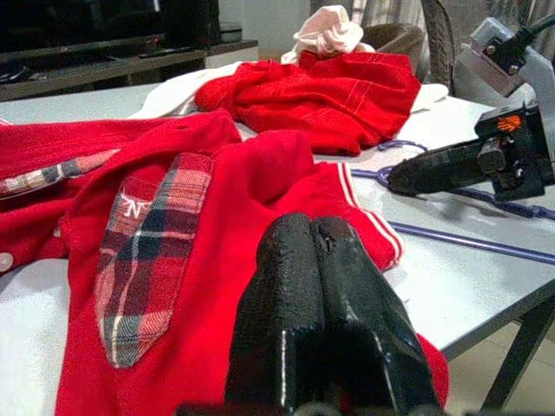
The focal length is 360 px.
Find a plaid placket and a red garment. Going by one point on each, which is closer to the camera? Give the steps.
Plaid placket: at (145, 250), depth ≈ 15.4 cm
Red garment: at (349, 100), depth ≈ 40.4 cm
Comparison: 15.4 < 40.4
Answer: plaid placket
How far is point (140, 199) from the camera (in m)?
0.197
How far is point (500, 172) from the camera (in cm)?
24.0
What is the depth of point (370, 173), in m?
0.326
